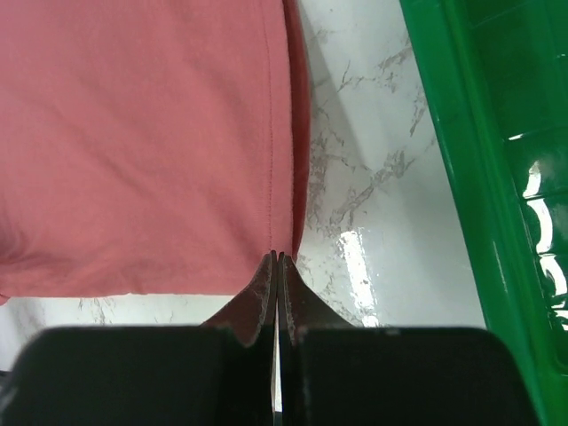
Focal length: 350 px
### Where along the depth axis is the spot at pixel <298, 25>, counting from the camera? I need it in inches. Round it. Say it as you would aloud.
eight inches

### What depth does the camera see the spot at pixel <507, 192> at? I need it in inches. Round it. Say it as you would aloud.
six inches

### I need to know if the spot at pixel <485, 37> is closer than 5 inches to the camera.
no

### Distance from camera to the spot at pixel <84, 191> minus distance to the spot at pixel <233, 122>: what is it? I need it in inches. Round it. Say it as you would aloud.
four inches

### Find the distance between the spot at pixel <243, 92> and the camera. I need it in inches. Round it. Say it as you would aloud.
nine inches

